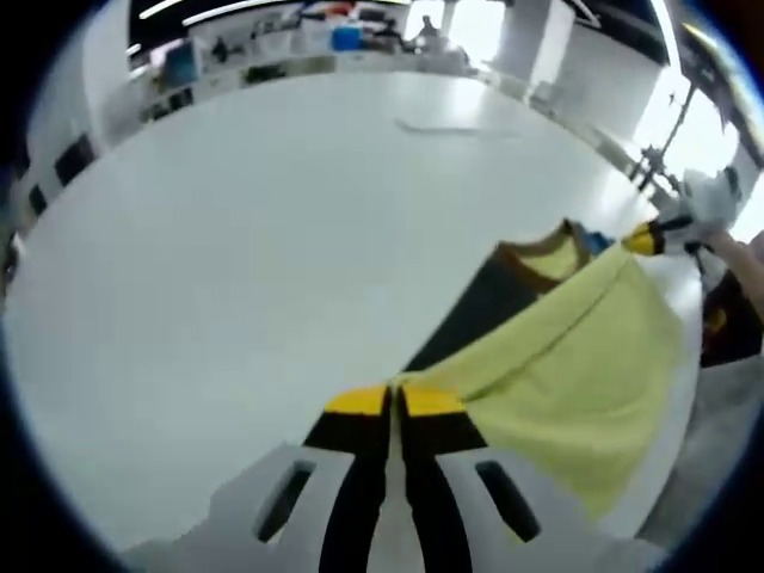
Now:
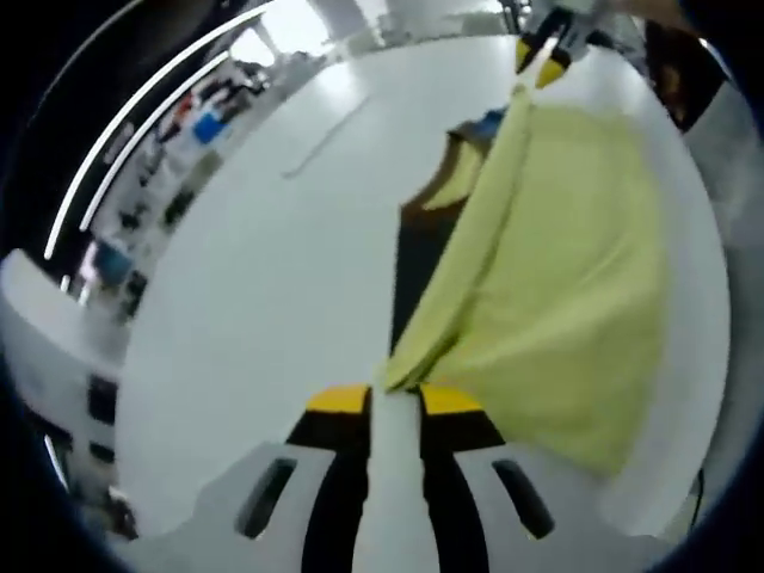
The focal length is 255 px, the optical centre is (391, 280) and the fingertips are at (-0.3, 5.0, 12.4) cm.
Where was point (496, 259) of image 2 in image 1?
[552, 351]
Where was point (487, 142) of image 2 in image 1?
[587, 254]
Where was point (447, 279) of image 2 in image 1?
[508, 340]
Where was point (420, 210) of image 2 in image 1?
[515, 258]
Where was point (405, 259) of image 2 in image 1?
[475, 290]
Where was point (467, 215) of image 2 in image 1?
[550, 298]
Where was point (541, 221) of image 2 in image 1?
[593, 348]
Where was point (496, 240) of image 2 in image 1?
[560, 336]
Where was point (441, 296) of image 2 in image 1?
[495, 351]
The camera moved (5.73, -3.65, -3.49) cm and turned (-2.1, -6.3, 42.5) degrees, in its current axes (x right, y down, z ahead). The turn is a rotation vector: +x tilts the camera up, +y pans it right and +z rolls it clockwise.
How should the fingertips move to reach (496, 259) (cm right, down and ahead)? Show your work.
In image 1: (552, 351)
Lens distortion: too large to triangulate
Depth by eye: about 17.2 cm
Right of the camera: about 7.5 cm
Down from the camera: about -1.5 cm
From the fingertips = (right, down, depth) - fingertips = (7.5, -1.5, 17.2) - (-0.3, 5.0, 12.4) = (7.8, -6.5, 4.8) cm
If I closed now, would that point be between the fingertips? no
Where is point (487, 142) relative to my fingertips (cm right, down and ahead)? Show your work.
In image 1: (587, 254)
Lens distortion: too large to triangulate
Depth by eye: about 22.6 cm
Right of the camera: about 10.1 cm
Down from the camera: about -14.5 cm
From the fingertips = (right, down, depth) - fingertips = (10.1, -14.5, 22.6) - (-0.3, 5.0, 12.4) = (10.4, -19.5, 10.2) cm
If I closed now, would that point be between the fingertips? no
